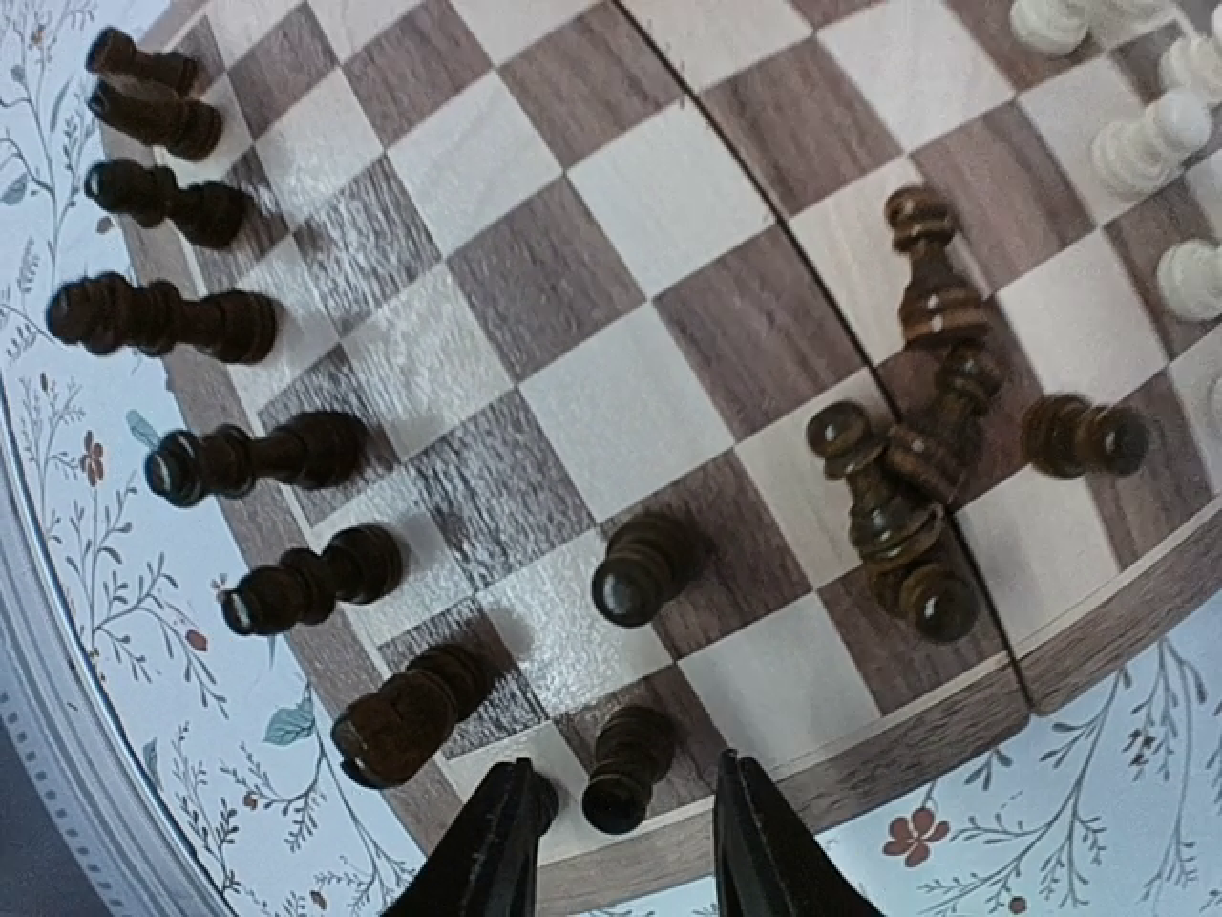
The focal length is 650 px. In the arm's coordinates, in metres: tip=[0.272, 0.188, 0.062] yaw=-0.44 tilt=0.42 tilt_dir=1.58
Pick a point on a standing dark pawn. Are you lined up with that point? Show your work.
Standing dark pawn: pixel (631, 755)
Going straight down, the gripper lands at: (639, 740)
Gap right in the picture ≈ -0.002 m
Gap up in the picture ≈ -0.003 m
Picture right, in the arm's axes = (cos(yaw), sin(yaw)) = (cos(-0.44), sin(-0.44)) = (0.905, -0.426)
Picture up, in the arm's axes = (-sin(yaw), cos(yaw)) = (0.426, 0.905)
Move = gap right * picture right + gap up * picture up = -0.002 * (0.905, -0.426) + (-0.003) * (0.426, 0.905) = (-0.003, -0.002) m
Target = tip + move = (0.272, 0.188) + (-0.003, -0.002) = (0.269, 0.186) m
Distance to move = sqrt((-0.003)^2 + (-0.002)^2) = 0.004 m
Lined up (within 0.02 m)? 0.004 < 0.02, so yes
